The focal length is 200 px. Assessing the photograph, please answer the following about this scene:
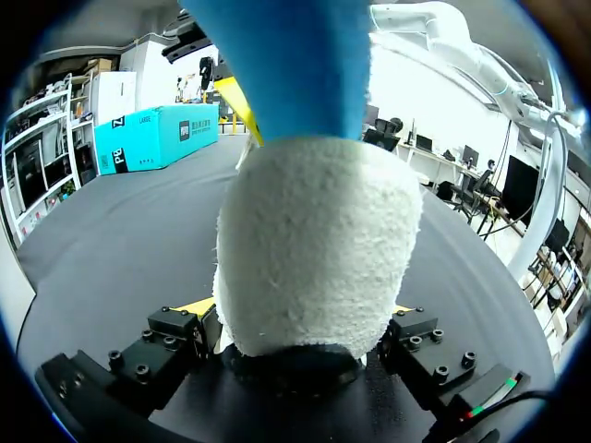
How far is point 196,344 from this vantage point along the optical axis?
0.06 meters

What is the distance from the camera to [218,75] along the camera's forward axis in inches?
2.83

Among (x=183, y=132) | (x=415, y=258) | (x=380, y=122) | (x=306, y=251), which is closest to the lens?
(x=306, y=251)

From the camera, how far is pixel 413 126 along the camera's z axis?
2.47m

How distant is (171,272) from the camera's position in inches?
5.55

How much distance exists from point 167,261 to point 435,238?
329mm

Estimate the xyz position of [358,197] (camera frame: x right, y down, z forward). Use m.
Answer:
(0.016, -0.007, 0.045)

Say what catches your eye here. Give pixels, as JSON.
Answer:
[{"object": "blue underside", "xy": [296, 64]}]

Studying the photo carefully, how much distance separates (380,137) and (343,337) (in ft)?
7.57

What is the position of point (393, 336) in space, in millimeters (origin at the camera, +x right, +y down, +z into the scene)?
(41, 45, 63)

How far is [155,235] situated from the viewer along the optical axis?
178 millimetres

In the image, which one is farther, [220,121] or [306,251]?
[220,121]

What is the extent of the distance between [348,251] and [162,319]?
0.244ft

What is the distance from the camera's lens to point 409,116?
2.62 metres

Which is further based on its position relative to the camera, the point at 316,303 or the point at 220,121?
the point at 220,121

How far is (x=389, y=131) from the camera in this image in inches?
72.65

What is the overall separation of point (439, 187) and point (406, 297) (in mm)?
3908

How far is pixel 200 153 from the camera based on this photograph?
499 millimetres
